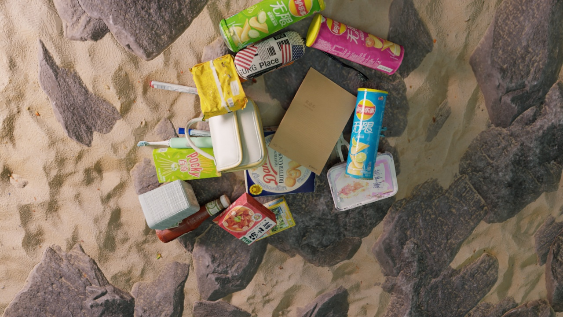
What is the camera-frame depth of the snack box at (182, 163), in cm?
99.7
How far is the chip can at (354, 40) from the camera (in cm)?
89.2
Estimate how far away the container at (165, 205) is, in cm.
99.6
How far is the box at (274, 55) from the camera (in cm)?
87.8
